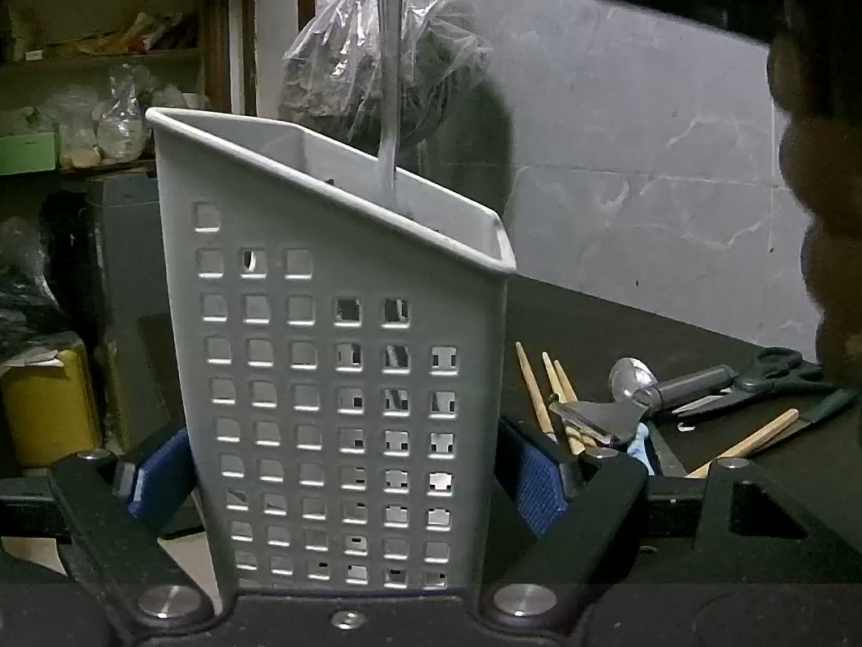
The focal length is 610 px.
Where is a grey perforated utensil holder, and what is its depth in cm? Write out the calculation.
Location: (339, 330)
Edge pixels: (177, 349), (501, 349)
Size in the image = 501 - 177 = 324 px
Physical size ~ 6.6 cm
Distance = focal length * physical size / size in the image = 610 * 6.6 / 324 = 12.4 cm
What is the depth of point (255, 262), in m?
0.116
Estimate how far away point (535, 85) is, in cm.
72.1
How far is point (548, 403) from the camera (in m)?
0.381
